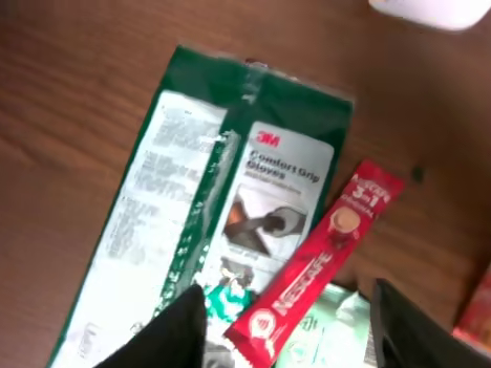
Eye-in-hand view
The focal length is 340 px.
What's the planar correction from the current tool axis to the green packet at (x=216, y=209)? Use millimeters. To center the green packet at (x=216, y=209) on the tool axis, the gripper moves 43 millimeters left and 33 millimeters down.
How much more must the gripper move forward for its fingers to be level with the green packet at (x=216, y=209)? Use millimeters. The approach-axis offset between the TCP and the green packet at (x=216, y=209) is 121 millimeters.
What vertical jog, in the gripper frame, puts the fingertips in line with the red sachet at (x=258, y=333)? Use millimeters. For the arm to point straight at the red sachet at (x=258, y=333), its up/down shift in the tool frame is 91 millimeters down.
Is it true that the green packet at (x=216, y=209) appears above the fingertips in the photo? Yes.
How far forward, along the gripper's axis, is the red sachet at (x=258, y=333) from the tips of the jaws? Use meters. The gripper's remaining advance to be level with the red sachet at (x=258, y=333) is 0.074 meters.
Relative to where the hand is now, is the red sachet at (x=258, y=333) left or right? In the photo, the red sachet at (x=258, y=333) is found to the left of the gripper.
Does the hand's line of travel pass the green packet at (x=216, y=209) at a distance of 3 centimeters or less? No.
